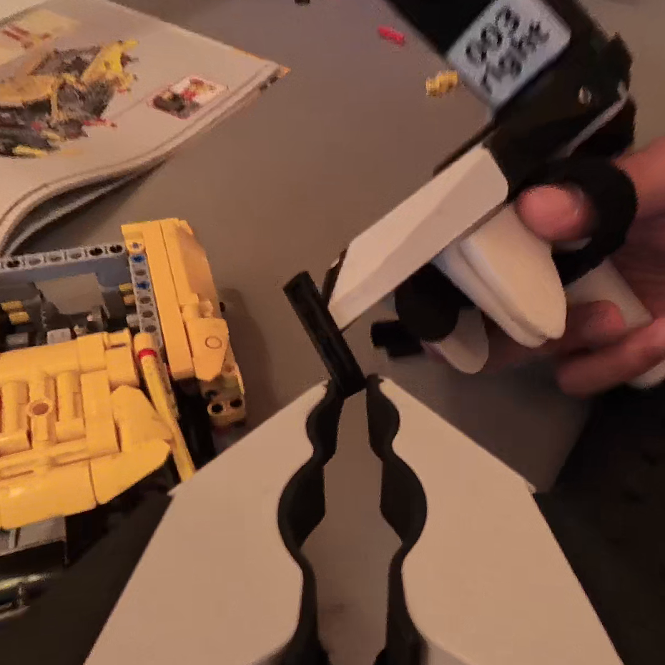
(1) What's the distance to the point at (601, 221) from the camera position in mm?
Solution: 176 millimetres
(2) What's the distance to the point at (103, 312) from the camera position in mm?
Solution: 260 millimetres
(3) What's the distance to the point at (204, 24) from the camera position in mm?
Solution: 498 millimetres
(4) What's the distance to the point at (171, 182) from the camera position in mm?
Solution: 364 millimetres
(5) What's the distance to the point at (384, 33) from the camera position in mm?
Solution: 496 millimetres
(6) What's the distance to the point at (522, 115) from the camera position in mm?
Solution: 169 millimetres
(7) How far is the point at (601, 221) from the point at (384, 33) in mm?
Solution: 375 millimetres
(8) Range to the point at (624, 626) in mm?
Solution: 65 millimetres
